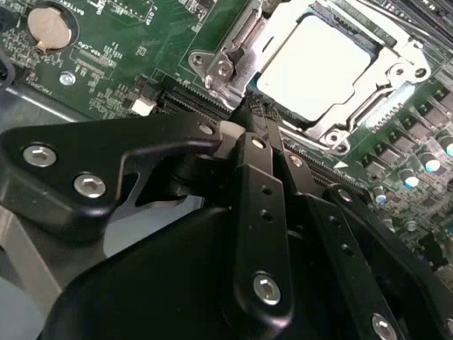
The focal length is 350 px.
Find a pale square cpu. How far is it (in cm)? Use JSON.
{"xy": [317, 70], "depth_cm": 16.3}
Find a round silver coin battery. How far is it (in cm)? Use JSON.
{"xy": [48, 27], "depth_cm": 15.9}
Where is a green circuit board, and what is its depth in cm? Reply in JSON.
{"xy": [128, 27], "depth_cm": 16.3}
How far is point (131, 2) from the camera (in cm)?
15.7
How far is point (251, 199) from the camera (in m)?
0.09
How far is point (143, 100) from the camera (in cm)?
16.7
